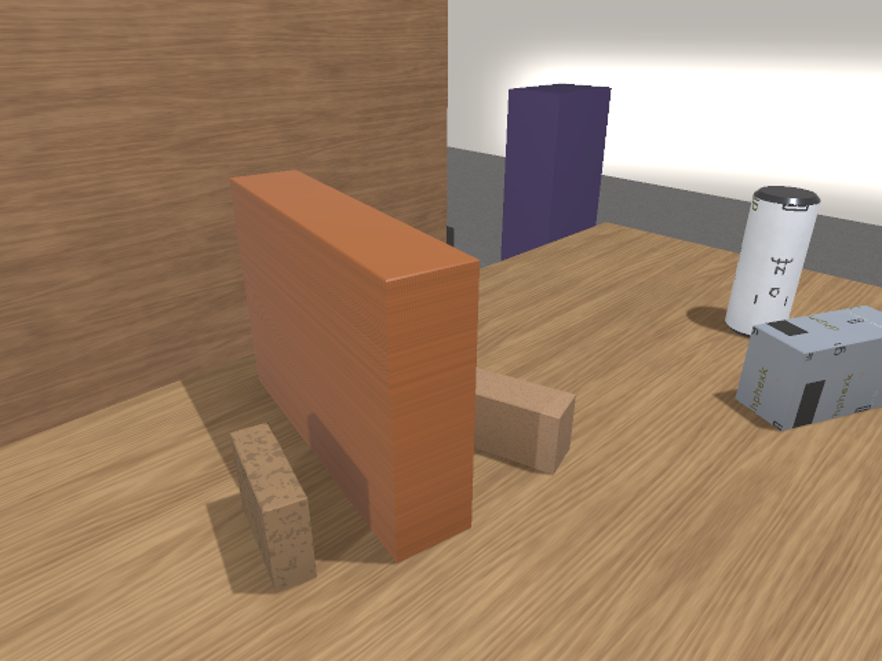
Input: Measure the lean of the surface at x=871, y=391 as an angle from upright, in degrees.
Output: About 0°.
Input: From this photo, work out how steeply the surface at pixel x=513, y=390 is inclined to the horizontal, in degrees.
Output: About 0°.
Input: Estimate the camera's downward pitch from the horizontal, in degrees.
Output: About 26°.
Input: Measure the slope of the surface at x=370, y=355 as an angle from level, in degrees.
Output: About 90°.
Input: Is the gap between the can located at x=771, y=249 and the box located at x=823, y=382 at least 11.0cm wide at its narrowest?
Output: No.
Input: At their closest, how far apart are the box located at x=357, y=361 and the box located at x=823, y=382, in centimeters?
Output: About 24.9cm.
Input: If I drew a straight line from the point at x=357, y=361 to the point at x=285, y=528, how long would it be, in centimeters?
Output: About 9.0cm.
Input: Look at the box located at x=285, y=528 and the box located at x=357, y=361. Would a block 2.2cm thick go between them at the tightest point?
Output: Yes.
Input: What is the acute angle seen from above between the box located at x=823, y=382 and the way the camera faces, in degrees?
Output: About 71°.
